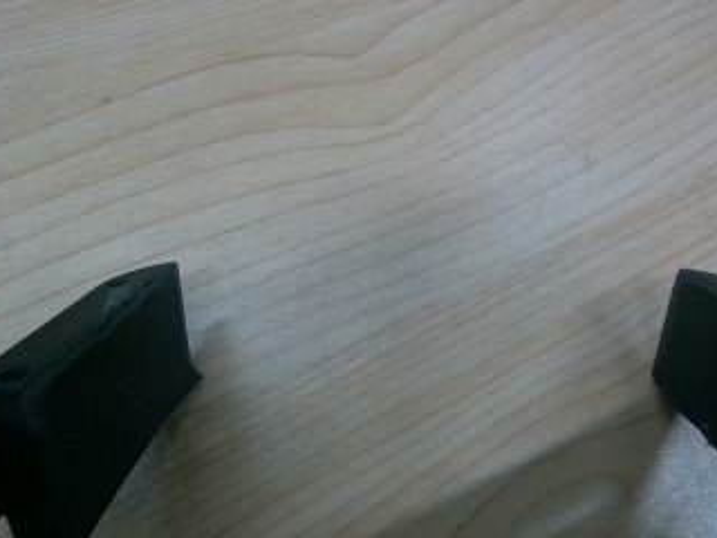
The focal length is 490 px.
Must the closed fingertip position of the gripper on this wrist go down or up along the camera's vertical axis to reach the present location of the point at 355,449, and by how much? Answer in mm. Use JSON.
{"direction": "down", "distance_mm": 26}

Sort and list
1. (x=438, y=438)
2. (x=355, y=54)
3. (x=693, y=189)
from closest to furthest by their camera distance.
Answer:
(x=438, y=438) < (x=693, y=189) < (x=355, y=54)

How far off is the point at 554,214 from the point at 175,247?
0.282ft

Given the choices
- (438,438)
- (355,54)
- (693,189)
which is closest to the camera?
(438,438)

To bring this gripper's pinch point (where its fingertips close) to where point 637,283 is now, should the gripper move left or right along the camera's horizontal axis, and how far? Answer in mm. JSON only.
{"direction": "right", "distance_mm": 47}

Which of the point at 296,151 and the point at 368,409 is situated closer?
the point at 368,409

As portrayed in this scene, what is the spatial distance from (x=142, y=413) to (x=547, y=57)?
0.424ft

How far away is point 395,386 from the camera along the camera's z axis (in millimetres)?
95

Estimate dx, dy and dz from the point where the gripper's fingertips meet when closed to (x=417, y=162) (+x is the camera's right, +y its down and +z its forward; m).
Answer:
(0.001, -0.033, 0.004)

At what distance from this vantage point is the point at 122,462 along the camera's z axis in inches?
2.78

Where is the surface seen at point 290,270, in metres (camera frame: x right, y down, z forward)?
(-0.015, 0.000, 0.106)

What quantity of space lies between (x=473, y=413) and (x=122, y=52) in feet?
0.429

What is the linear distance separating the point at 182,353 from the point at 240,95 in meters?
0.074

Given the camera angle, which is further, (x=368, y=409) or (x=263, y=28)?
(x=263, y=28)

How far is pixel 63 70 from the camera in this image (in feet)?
0.437

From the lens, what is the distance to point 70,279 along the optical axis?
0.107m

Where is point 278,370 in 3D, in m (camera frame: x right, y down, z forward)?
(-0.016, 0.020, 0.097)

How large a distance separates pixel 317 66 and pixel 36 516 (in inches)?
4.50

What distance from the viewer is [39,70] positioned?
0.133 metres

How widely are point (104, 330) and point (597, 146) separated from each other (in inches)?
4.46

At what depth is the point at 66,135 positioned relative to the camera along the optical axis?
0.406 feet

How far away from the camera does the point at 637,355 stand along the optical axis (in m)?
0.096

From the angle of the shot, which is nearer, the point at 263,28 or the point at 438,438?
the point at 438,438

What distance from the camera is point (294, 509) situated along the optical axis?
0.285ft

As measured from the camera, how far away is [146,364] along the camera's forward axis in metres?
0.075

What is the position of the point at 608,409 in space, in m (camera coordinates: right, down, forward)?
(0.048, 0.027, 0.092)

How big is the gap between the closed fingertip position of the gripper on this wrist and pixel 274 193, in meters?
0.042
